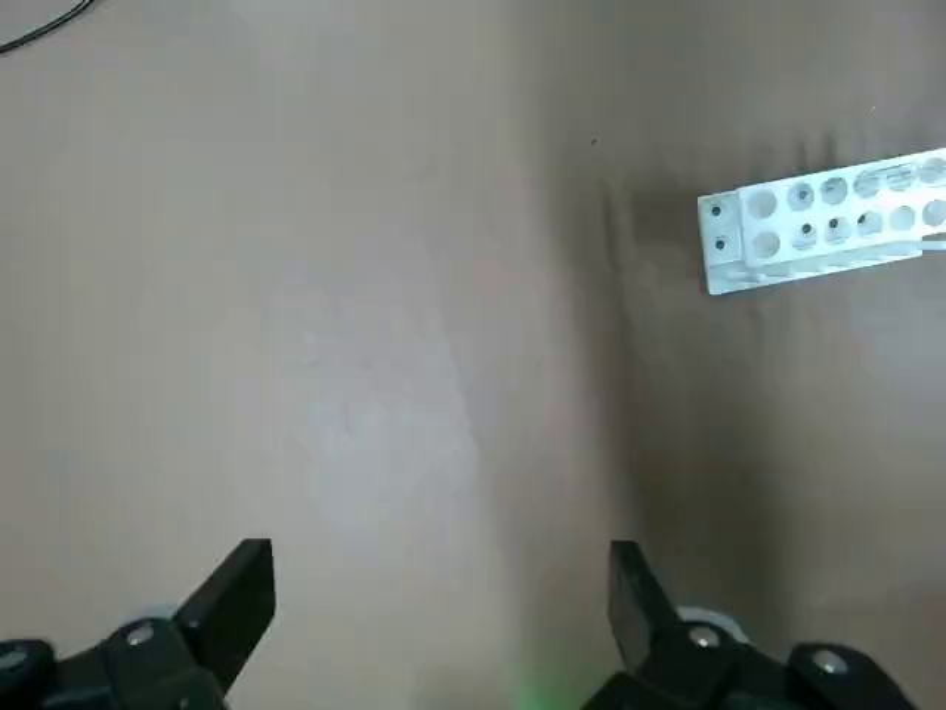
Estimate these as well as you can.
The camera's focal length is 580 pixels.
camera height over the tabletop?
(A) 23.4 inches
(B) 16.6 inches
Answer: A
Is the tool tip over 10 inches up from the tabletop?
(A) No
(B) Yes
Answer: B
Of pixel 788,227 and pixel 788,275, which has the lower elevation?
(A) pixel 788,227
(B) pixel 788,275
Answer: B
